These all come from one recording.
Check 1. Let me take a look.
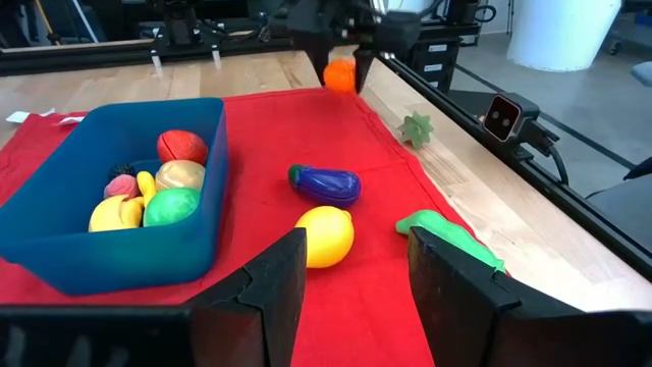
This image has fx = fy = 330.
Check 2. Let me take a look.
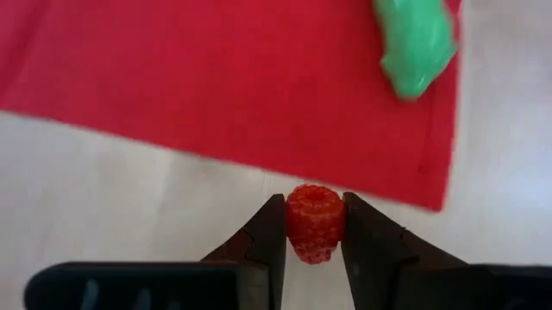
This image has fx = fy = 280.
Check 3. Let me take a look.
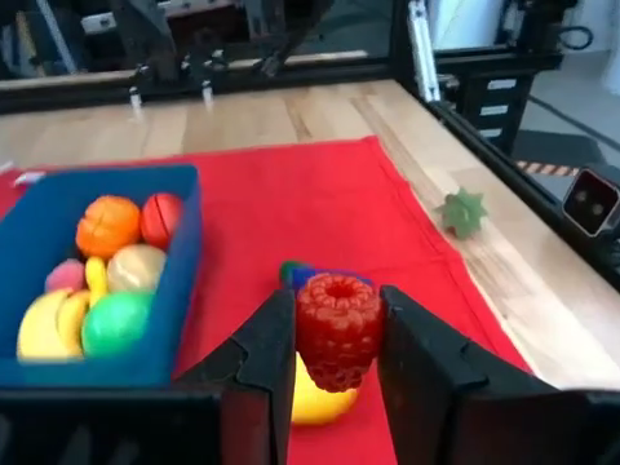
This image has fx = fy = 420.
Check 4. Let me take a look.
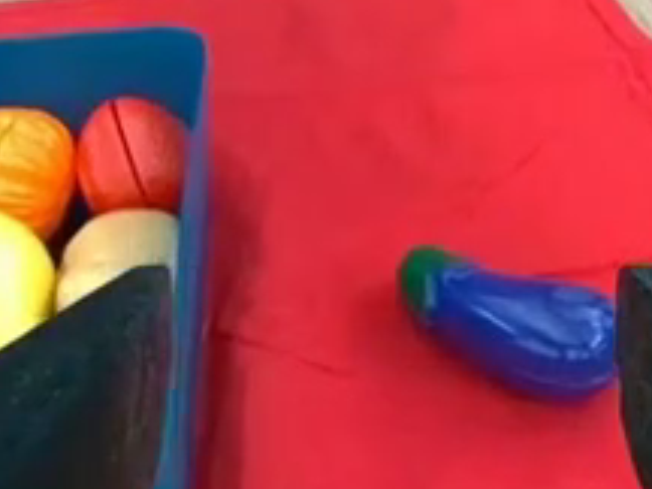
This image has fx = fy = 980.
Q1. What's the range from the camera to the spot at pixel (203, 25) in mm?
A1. 452 millimeters.

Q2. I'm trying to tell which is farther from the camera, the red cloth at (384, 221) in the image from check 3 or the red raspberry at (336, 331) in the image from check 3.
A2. The red cloth.

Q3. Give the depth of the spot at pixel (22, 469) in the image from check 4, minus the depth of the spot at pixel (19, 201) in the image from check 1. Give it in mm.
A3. -148 millimeters.

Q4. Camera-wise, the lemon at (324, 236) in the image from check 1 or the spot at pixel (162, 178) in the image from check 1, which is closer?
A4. The lemon at (324, 236) in the image from check 1.

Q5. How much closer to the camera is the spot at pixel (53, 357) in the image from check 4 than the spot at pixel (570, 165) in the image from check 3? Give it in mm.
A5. 2053 millimeters.

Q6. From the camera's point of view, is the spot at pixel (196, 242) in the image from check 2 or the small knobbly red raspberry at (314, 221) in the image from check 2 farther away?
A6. The spot at pixel (196, 242) in the image from check 2.

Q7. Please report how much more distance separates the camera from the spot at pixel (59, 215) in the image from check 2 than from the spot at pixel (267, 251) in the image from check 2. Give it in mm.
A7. 50 millimeters.

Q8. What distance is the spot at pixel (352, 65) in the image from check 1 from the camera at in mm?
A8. 447 millimeters.

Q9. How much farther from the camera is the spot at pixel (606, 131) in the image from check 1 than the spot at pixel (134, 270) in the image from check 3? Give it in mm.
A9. 1807 millimeters.

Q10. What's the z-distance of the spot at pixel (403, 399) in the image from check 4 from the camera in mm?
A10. 296 millimeters.

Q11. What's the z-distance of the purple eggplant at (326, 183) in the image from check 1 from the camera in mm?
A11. 291 millimeters.

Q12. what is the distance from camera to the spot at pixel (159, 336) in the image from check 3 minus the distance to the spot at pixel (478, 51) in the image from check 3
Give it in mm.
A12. -498 millimeters.

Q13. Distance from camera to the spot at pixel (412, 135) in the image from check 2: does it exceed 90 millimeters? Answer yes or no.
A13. Yes.

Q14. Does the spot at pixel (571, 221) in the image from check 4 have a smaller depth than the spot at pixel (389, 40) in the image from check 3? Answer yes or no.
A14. Yes.

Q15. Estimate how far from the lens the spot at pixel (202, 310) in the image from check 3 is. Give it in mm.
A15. 288 millimeters.

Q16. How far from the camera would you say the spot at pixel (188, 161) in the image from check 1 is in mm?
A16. 301 millimeters.

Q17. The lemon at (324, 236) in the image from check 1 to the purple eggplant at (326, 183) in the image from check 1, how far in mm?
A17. 71 millimeters.

